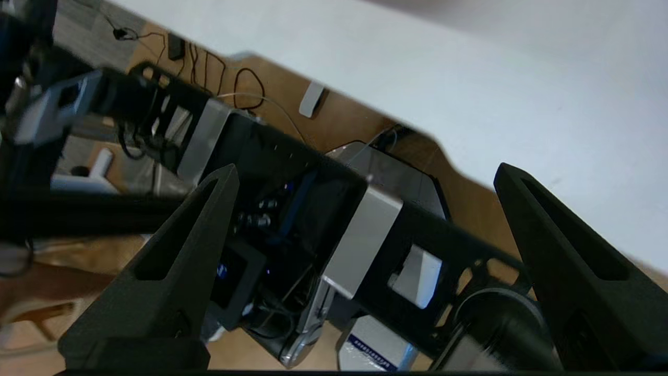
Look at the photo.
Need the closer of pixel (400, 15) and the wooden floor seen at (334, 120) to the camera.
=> pixel (400, 15)
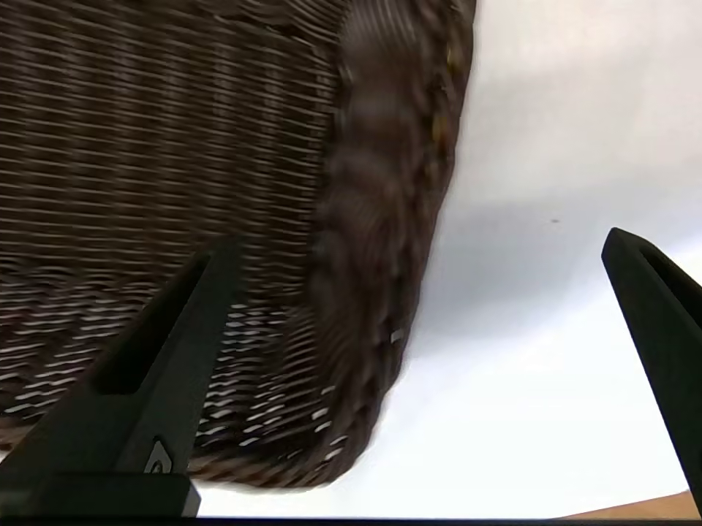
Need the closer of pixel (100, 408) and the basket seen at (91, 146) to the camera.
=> pixel (100, 408)
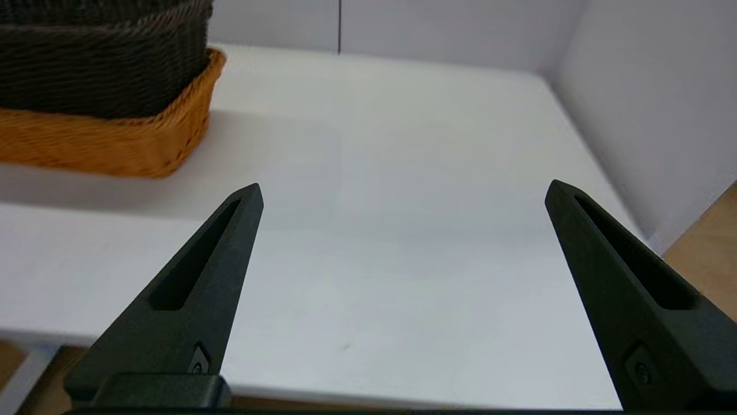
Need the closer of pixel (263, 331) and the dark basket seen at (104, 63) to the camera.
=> pixel (263, 331)
